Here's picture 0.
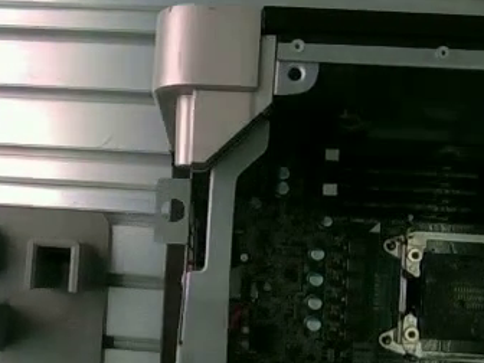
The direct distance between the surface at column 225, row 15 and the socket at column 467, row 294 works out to 23 cm.
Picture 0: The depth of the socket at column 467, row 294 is 35 cm.
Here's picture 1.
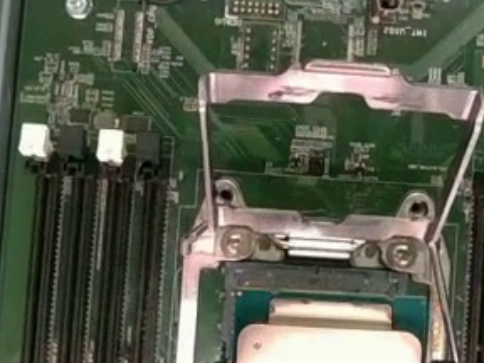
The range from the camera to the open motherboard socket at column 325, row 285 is 16 cm.
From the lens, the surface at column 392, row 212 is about 19 cm away.
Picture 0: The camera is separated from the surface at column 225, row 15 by 21 cm.
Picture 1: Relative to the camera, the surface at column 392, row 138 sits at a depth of 19 cm.
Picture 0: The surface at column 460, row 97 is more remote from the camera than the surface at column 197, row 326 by 6 cm.
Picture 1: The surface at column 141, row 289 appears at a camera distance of 19 cm.
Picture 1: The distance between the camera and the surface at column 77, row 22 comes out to 19 cm.
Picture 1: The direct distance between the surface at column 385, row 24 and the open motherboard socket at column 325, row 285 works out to 8 cm.
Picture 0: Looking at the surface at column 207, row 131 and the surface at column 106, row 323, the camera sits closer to the surface at column 207, row 131.
